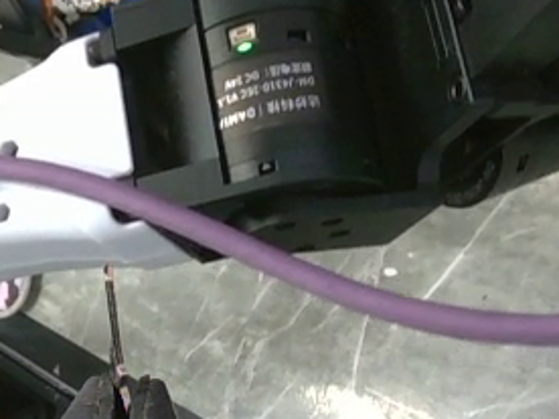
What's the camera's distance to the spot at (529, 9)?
around 18.4 cm
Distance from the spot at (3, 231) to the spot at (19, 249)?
around 0.9 cm
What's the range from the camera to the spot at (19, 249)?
around 22.8 cm
